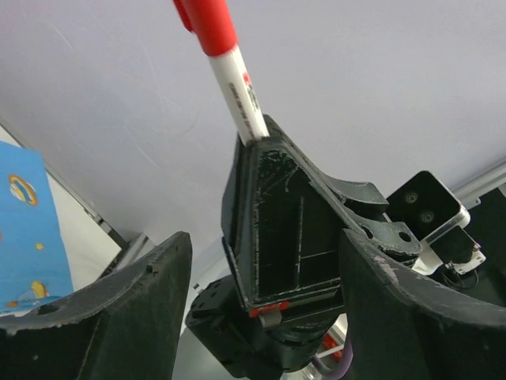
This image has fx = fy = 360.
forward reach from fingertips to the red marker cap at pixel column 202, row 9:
1.7 centimetres
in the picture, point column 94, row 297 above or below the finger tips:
Below
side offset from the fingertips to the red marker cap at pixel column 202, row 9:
Left 1.5 centimetres
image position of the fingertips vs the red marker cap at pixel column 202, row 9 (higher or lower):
Lower
